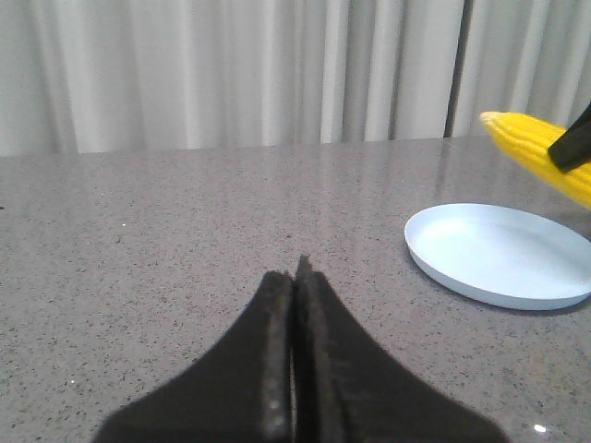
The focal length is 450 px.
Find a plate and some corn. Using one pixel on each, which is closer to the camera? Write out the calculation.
Plate: at (505, 257), depth ≈ 46.2 cm
Corn: at (522, 136), depth ≈ 39.9 cm
Depths: 39.9 < 46.2
Closer: corn
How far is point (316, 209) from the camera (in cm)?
56.9
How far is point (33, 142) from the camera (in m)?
0.752
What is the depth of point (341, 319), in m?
0.093
